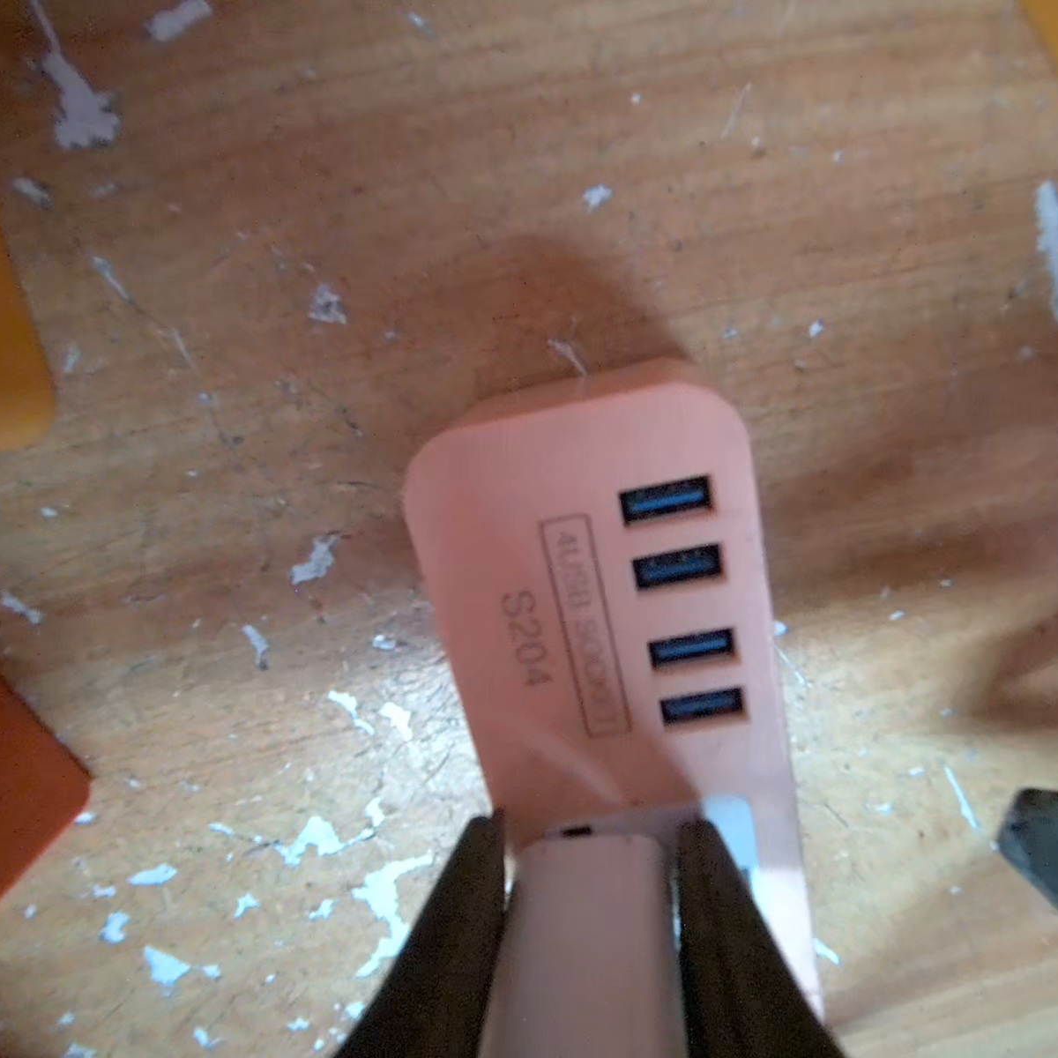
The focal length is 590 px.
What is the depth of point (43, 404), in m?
0.096
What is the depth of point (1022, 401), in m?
0.120
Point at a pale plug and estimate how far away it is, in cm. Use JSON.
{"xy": [587, 914], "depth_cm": 7.4}
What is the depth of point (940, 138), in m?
0.106
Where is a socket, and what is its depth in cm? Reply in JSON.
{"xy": [609, 588], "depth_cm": 8.1}
